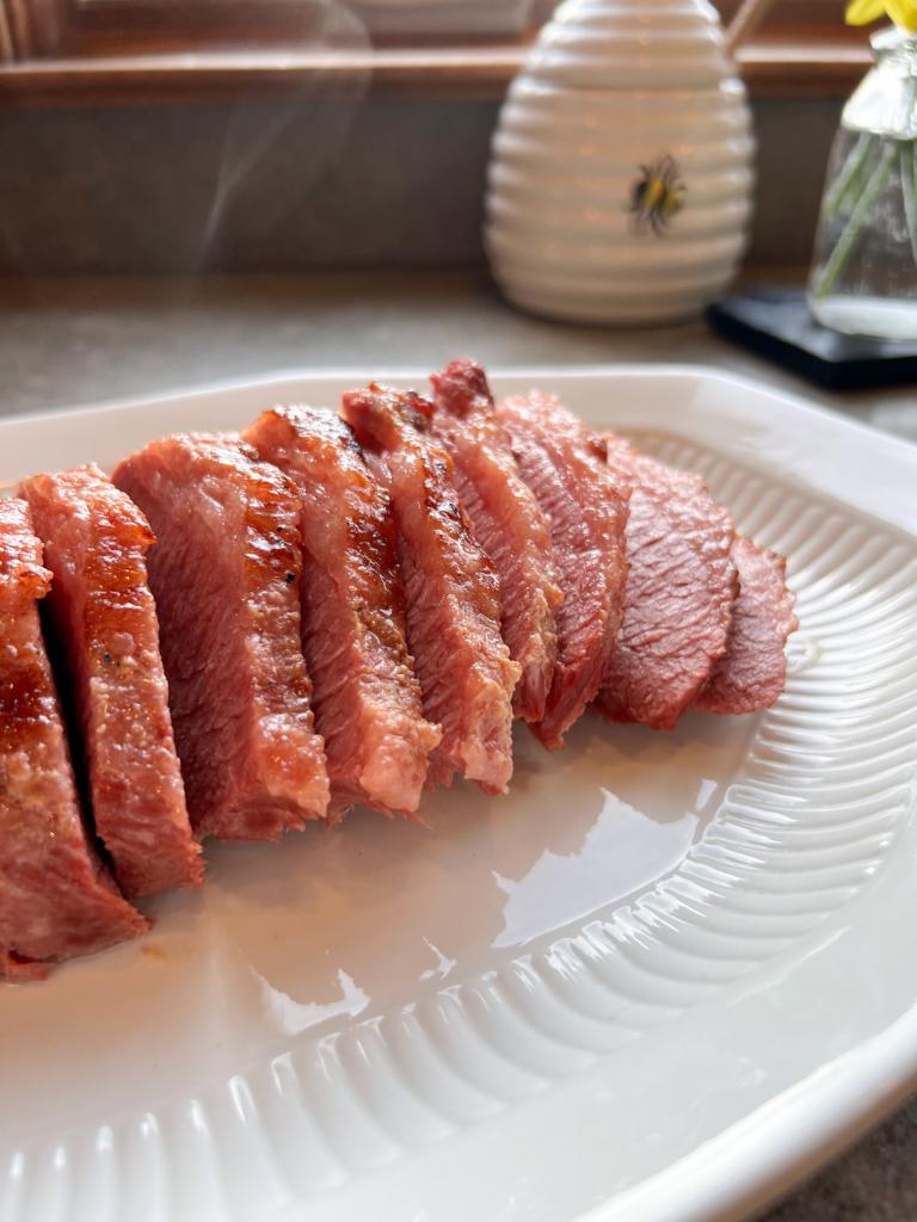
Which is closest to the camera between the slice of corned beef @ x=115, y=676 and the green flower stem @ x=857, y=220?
The slice of corned beef.
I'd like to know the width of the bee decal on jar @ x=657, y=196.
About 1.9 centimetres.
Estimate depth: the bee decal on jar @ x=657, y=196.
About 55.2 centimetres.
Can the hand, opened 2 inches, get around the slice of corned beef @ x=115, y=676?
Yes.
